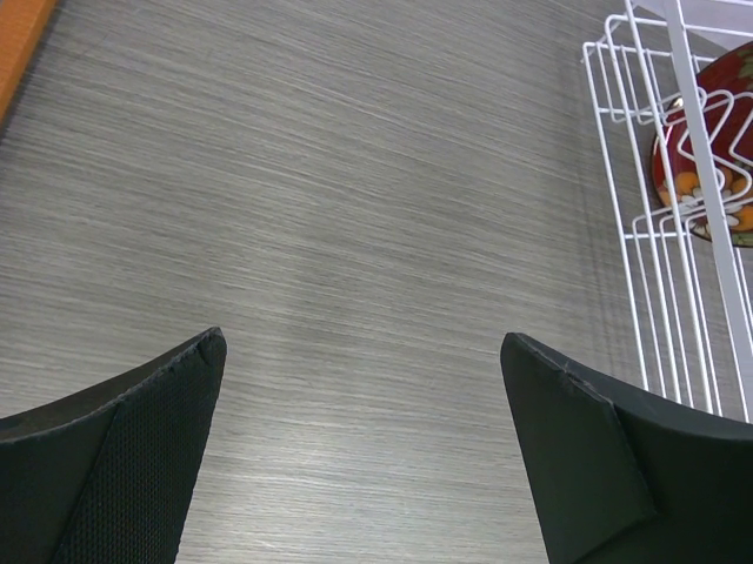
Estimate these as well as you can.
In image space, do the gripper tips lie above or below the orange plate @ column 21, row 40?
The gripper tips appear below the orange plate @ column 21, row 40 in the image.

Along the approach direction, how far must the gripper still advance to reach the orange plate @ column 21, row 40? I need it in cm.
It's 19 cm.

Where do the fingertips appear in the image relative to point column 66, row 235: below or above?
In the image, the fingertips are below point column 66, row 235.

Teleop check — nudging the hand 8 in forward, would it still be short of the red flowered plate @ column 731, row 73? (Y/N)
Y

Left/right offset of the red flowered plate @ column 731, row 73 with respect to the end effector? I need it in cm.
That's 29 cm right.

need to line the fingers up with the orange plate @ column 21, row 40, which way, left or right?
Left!

